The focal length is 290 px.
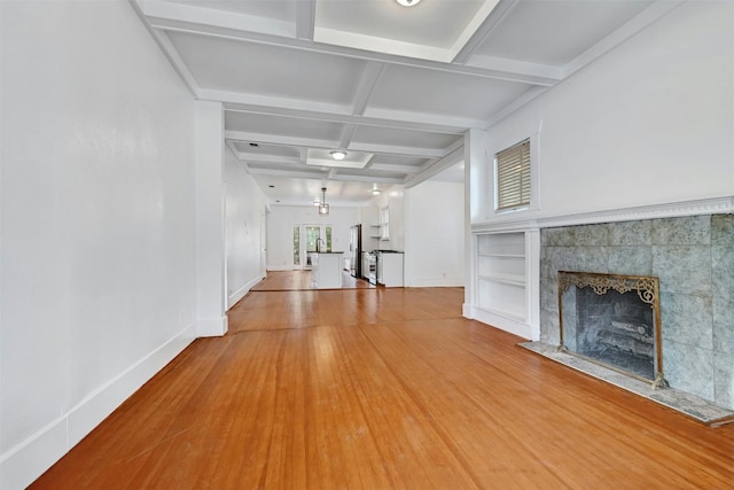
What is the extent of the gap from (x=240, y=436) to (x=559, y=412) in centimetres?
192

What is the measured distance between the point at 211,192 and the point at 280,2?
6.89 ft

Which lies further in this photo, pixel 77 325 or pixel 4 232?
pixel 77 325

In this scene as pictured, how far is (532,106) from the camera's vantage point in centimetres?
338

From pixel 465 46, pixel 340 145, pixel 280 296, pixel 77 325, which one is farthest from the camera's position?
pixel 280 296

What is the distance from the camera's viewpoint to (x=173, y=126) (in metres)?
2.83

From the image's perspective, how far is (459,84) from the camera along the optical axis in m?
3.21

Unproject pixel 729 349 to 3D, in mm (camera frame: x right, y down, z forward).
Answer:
(2223, 639, 1786)

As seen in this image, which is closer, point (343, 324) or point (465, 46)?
point (465, 46)

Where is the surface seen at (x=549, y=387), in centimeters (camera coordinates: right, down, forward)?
(137, 107, 219)

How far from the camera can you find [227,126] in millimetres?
4320

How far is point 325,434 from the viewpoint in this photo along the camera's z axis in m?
1.62

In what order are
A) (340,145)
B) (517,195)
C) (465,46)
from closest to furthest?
1. (465,46)
2. (517,195)
3. (340,145)

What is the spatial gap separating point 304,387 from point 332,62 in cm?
289

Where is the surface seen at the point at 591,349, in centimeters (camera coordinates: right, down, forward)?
(213, 99, 278)

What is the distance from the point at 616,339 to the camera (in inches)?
103

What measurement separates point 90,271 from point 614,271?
12.3 ft

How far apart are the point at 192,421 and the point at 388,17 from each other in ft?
10.3

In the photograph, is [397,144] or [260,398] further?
[397,144]

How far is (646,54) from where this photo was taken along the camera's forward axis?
2271 mm

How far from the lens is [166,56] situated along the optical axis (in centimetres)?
260

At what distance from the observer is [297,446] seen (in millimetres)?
1514

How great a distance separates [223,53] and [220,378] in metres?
2.85
